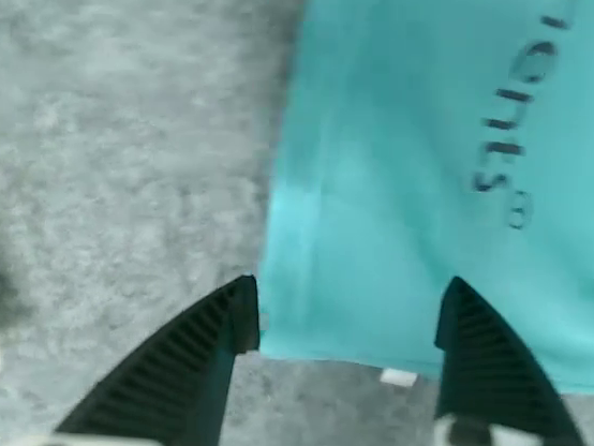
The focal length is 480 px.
If I'm looking through this camera, how far away is the small tag near (x=399, y=378)?
[a] 8.1 in
[b] 4.1 in
[c] 16.0 in
[d] 31.5 in
-> [a]
When you look at this photo, can you tell me which of the two, the spot at pixel (x=10, y=300) or the spot at pixel (x=550, y=439), is positioned farther away from the camera that took it?
[a] the spot at pixel (x=550, y=439)
[b] the spot at pixel (x=10, y=300)
-> [b]
How much distance separates the camera from the teal shirt near (x=426, y=146)?
[a] 3.4 in
[b] 6.2 in
-> [b]
Let me check the distance from the small tag near (x=399, y=378) to the teal shirt near (x=426, y=146).
[a] 8.8 in
[b] 1.9 in
[c] 4.1 in
[d] 0.9 in
-> [c]
Give the depth of the spot at pixel (x=350, y=189) relative to the camera.
[a] 2.4 in
[b] 3.9 in
[c] 6.4 in
-> [c]
How far is the spot at pixel (x=10, y=300) to the spot at pixel (x=48, y=317)?
[a] 2.0 in
[b] 0.6 in
[c] 3.6 in
[d] 1.1 in
-> [b]
